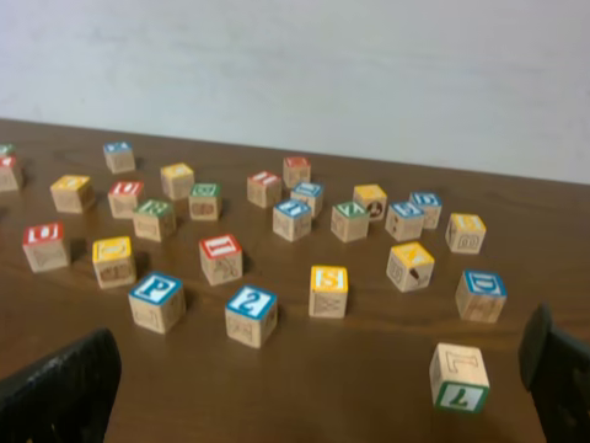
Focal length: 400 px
Project the centers of the cube at pixel x=459, y=374 and the yellow block at pixel x=112, y=247 onto the image's horizontal axis. Which end of the resulting interval, right or left, comes from the cube at pixel x=459, y=374? -> Right.
If tape were laid horizontally from the left edge of the picture, which would it reach only using more tape, the yellow block at pixel x=112, y=247 or the cube at pixel x=459, y=374? -> The cube.
